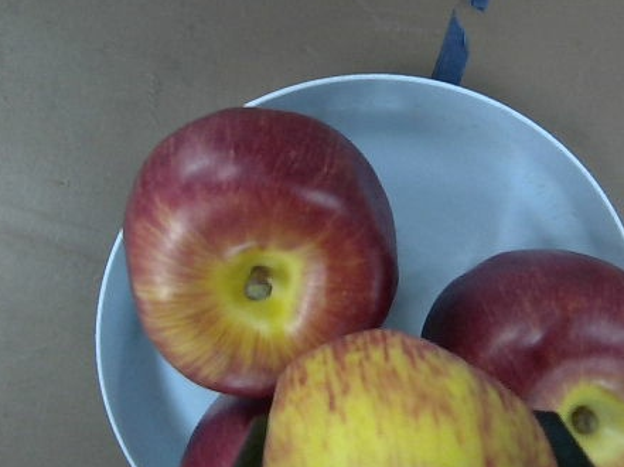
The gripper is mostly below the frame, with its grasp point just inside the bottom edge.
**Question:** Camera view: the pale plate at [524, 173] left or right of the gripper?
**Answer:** My answer: right.

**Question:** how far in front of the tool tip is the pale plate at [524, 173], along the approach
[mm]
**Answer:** Looks like 61 mm.

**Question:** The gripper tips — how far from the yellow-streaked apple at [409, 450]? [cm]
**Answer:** It's 5.8 cm.

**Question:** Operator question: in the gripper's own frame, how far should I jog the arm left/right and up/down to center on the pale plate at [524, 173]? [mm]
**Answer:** You'd move 42 mm right and 64 mm up.

